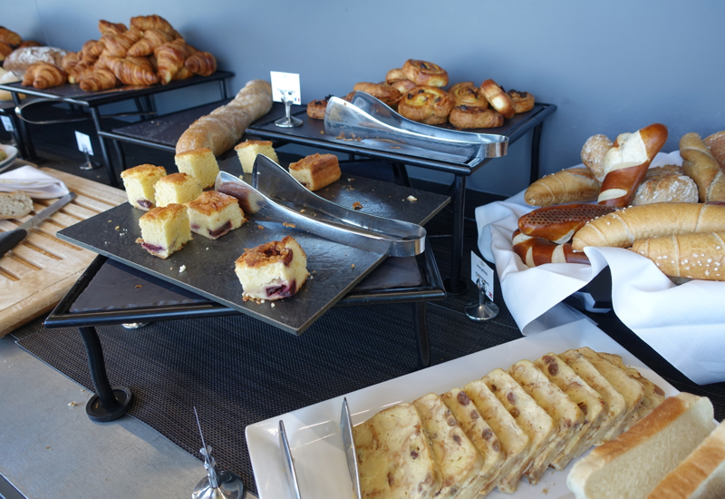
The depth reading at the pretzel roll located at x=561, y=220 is 77.0 cm.
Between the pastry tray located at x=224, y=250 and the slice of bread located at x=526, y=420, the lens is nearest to the slice of bread.
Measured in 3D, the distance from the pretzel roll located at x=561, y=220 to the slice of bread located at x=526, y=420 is 33.2 cm.
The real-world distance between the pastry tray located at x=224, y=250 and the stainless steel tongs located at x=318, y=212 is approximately 12.4 cm.
